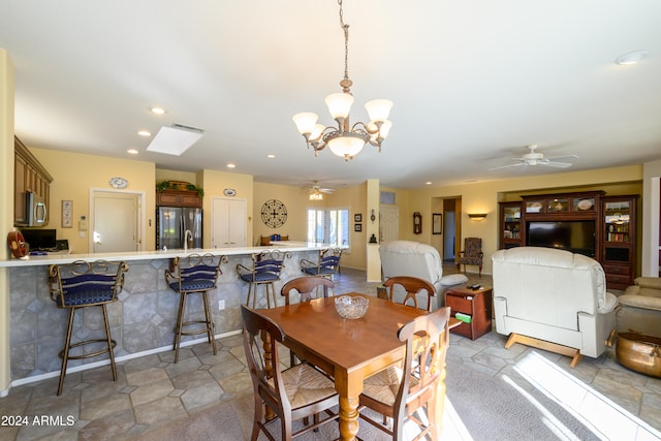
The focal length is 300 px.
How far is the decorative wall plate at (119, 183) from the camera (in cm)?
563.7
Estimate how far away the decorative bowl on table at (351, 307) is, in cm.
200.0
